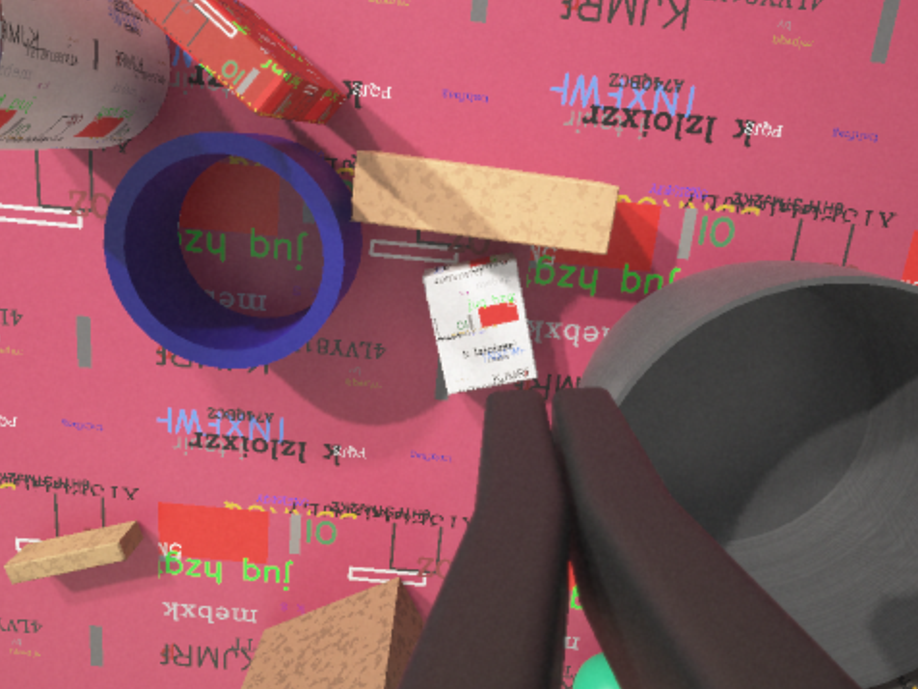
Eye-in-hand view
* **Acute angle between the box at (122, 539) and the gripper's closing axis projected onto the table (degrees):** 10°
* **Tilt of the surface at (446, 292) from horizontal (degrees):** 0°
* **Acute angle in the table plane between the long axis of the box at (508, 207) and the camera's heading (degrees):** 82°
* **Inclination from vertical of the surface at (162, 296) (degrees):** 0°
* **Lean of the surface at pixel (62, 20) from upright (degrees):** 0°
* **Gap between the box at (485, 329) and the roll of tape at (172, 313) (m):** 0.030 meters
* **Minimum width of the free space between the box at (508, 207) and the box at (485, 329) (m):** 0.009 meters
